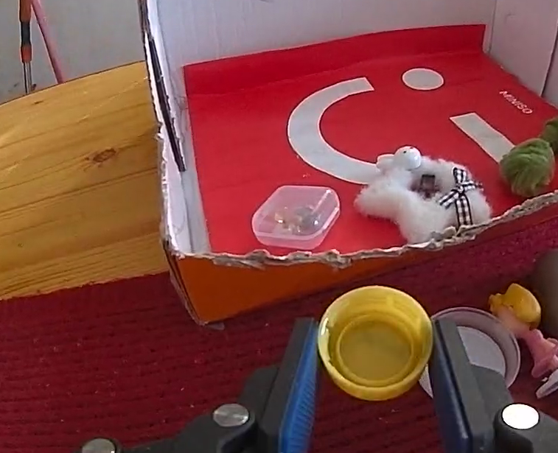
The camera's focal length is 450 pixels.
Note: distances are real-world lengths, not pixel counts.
Distance from pixel (93, 328) to pixel (524, 279)? Tell me briefly. Around 7.9 in.
How far away from the viewer does pixel (93, 328) sit? Tell me briefly. Maybe 7.6 in.
distance camera pixel (121, 381)
Tell me briefly. 6.8 in from the camera.
i need the depth for pixel (285, 103)
Answer in a sentence. Its depth is about 12.3 in.
what is distance of pixel (38, 157) to the camera
Answer in a sentence. Its depth is about 12.4 in.
What is the distance between pixel (285, 103) and pixel (138, 66), measured point to point? Tell me briefly. Roughly 7.5 in.
Judging from the image, how far is pixel (38, 157) from pixel (494, 107)? Tell me briefly. About 13.6 in, straight-line.
Where along the depth axis is pixel (138, 66), counting from the camera? Tell me briefly. 16.3 in.
